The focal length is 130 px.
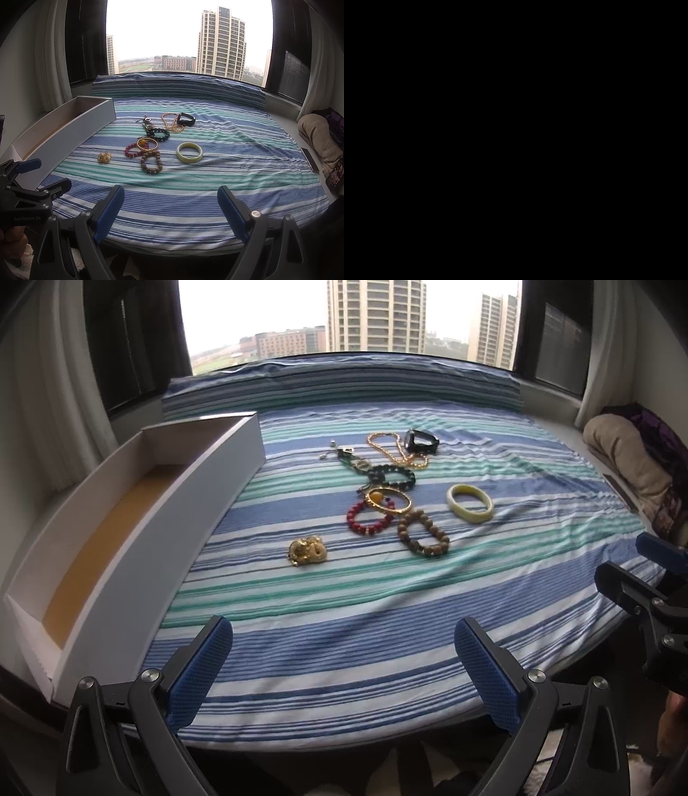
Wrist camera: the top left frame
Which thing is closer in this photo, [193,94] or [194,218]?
[194,218]

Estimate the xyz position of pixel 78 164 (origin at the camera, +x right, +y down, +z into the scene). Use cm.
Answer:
(-28.6, 5.0, 33.6)

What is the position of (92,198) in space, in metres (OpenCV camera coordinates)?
(-0.184, 0.119, 0.260)

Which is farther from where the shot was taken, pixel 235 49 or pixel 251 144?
pixel 235 49

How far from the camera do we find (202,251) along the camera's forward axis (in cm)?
18.7

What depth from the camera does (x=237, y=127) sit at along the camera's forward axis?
0.502 meters

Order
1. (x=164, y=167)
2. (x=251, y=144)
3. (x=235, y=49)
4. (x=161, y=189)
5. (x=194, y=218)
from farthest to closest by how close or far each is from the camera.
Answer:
(x=235, y=49) → (x=251, y=144) → (x=164, y=167) → (x=161, y=189) → (x=194, y=218)

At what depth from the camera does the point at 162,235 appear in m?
0.211

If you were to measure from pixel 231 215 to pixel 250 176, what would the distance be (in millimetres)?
294

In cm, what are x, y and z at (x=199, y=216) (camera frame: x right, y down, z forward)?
(6.1, 14.0, 24.3)

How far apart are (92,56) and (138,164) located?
99.6cm

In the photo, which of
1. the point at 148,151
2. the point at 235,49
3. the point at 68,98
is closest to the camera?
the point at 148,151

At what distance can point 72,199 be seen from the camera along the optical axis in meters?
0.246

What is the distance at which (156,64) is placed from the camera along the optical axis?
2.677ft

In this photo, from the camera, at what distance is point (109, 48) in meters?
0.707

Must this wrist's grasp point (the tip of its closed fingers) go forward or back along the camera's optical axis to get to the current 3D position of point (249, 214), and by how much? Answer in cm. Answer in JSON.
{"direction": "back", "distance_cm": 6.0}

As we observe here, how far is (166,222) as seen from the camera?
9.19 inches

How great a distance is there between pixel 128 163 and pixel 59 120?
534 millimetres

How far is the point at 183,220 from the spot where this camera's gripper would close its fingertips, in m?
0.155

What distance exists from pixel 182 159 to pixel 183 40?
0.858 m

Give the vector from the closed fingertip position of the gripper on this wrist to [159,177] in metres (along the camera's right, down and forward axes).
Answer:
(-0.027, 0.035, 0.190)

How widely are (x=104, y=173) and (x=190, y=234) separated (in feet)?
0.850

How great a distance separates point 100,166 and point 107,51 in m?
0.930

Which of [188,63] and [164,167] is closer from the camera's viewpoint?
[164,167]

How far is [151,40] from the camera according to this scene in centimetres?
69.4

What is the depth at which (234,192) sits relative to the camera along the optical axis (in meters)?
0.282

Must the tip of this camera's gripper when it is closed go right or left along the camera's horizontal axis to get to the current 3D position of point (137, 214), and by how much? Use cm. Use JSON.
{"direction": "left", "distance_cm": 6.8}
